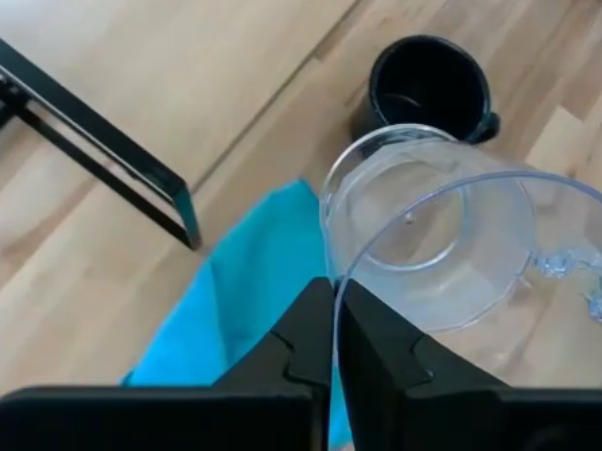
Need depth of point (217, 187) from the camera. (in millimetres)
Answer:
It's about 399 millimetres away.
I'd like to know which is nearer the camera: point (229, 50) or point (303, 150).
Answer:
Point (229, 50) is closest.
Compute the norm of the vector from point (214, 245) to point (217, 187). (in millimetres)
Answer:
53 millimetres or so.
